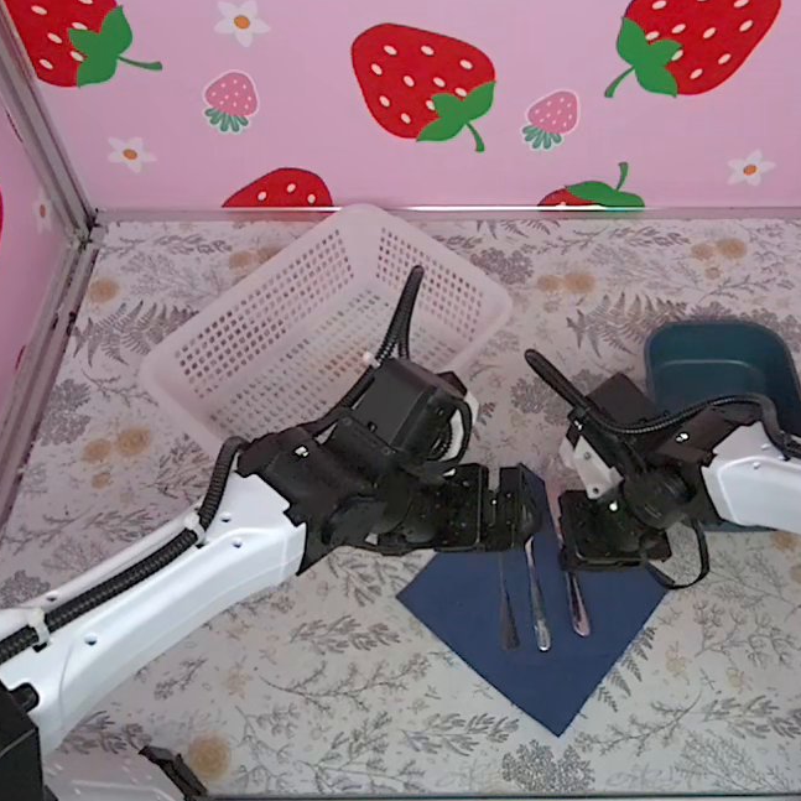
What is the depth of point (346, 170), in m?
1.242
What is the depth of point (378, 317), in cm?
111.7
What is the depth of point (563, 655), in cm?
86.5
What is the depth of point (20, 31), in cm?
106.6
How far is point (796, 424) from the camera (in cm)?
96.4
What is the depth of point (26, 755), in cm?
41.2
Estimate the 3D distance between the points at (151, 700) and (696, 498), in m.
0.546
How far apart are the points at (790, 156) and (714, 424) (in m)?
0.652
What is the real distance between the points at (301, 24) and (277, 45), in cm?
4.0
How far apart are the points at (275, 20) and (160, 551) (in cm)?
73.3
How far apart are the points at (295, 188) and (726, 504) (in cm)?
80.9
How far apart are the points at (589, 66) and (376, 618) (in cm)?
68.7
